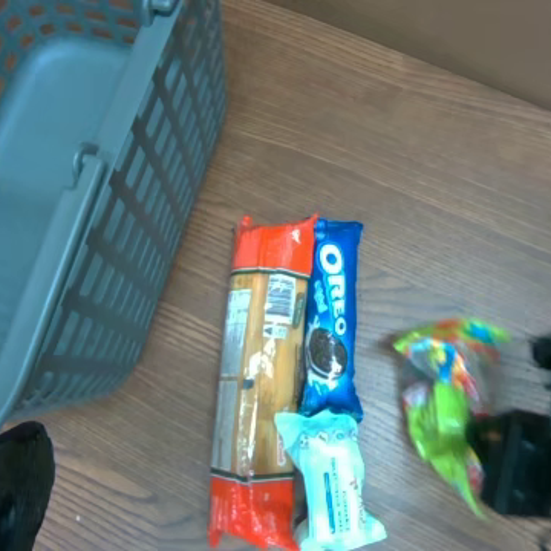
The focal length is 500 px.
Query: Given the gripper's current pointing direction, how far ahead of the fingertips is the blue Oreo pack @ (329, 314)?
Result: 32.7 centimetres
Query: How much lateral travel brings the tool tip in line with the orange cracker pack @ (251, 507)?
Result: 4.4 centimetres left
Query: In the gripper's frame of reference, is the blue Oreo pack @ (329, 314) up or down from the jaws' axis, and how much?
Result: 16.2 centimetres down
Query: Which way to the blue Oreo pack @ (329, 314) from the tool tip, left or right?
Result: right
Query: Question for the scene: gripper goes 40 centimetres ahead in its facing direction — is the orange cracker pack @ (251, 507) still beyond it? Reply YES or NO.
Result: NO
